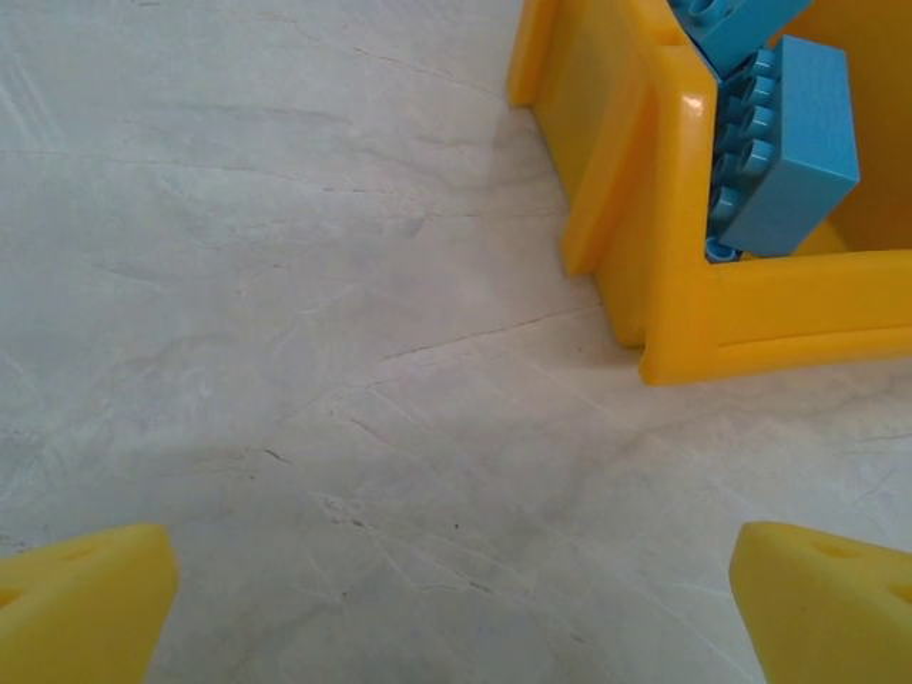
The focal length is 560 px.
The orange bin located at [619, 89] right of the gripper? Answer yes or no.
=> yes
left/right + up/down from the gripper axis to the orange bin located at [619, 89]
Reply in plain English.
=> In the end effector's frame, pointing the fingers straight at the orange bin located at [619, 89] calls for a shift of 4 cm right and 7 cm up.
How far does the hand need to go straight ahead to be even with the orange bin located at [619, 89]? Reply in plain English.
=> The forward offset of the orange bin located at [619, 89] from the gripper's fingertips along the gripper's axis is 8 cm.
